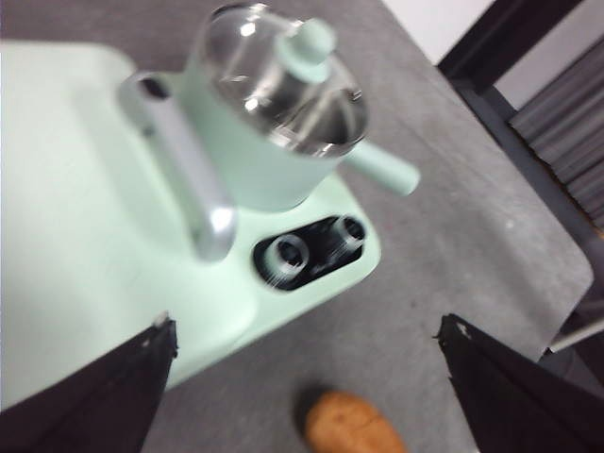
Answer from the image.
depth of point (133,276)
Measure in centimetres. Reply in plain English.

25.8 cm, roughly.

please estimate depth for point (93,81)
Measure in centimetres. Reply in plain English.

32.1 cm from the camera.

Camera-to-point (34,30) range in centimetres? Reply in plain English.

Somewhere near 43.0 cm.

Distance from point (93,81) to point (34,30) in centimetres? Reply in plain English.

My estimate is 18.2 cm.

Work out how far point (8,392) is from point (108,231). Measure in centimetres. Reply in plain English.

Around 10.0 cm.

What depth would a depth sensor at the camera report for point (8,392) in centimetres? Reply in plain English.

20.1 cm.

How far away from the viewer does point (365,79) sit in centimetres? Reply in plain English.

Roughly 75.2 cm.

Compute the depth of point (159,365) in camera coordinates. Measure in centimetres. Reply in plain English.

It's about 11.1 cm away.

